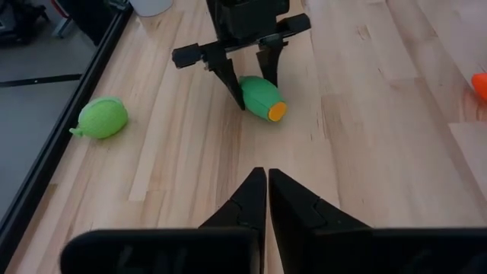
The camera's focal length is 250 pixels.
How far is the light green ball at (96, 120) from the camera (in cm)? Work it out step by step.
Actual span ≈ 8.1 cm
Opposite edges: (75, 134), (122, 105)
Apparent span = √((122 - 75)² + (134 - 105)²) = 55 px
Depth = focal length · actual span / apparent span = 250 · 8.1 / 55 = 36.8 cm
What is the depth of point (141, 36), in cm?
50.7
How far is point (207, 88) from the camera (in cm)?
39.2
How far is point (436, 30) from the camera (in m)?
0.38
